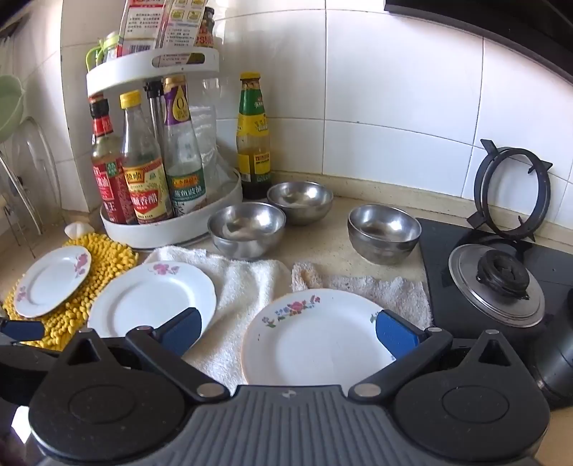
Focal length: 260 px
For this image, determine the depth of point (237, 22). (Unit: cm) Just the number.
41.3

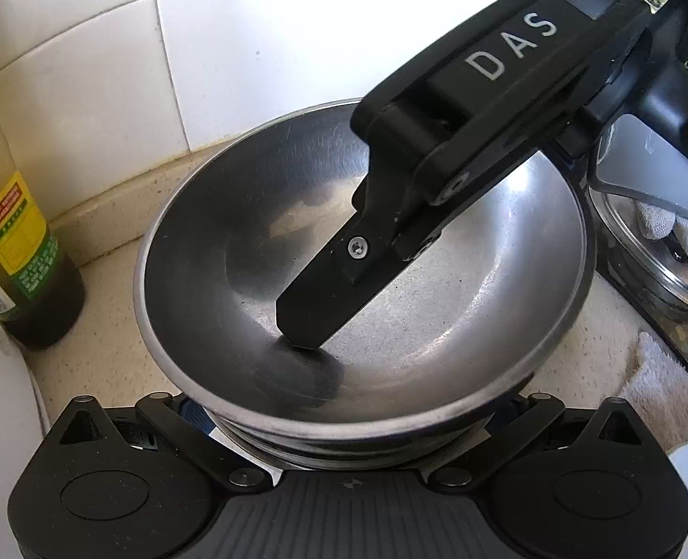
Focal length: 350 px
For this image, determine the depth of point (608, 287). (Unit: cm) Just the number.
16.5

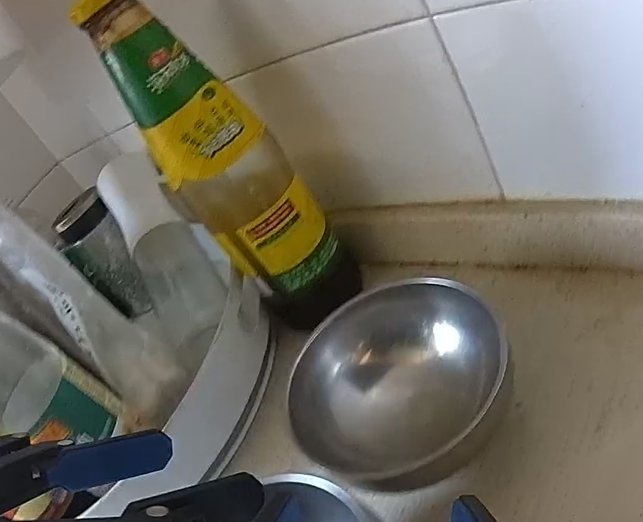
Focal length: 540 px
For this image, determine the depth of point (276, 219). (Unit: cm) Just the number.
33.6

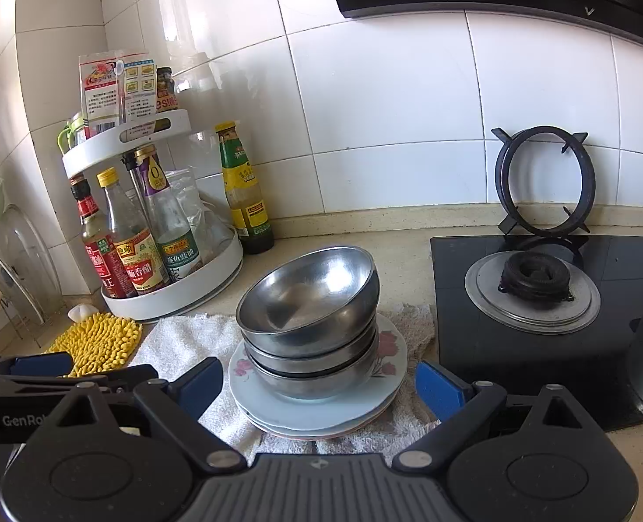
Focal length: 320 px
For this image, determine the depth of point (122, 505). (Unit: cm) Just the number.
3.5

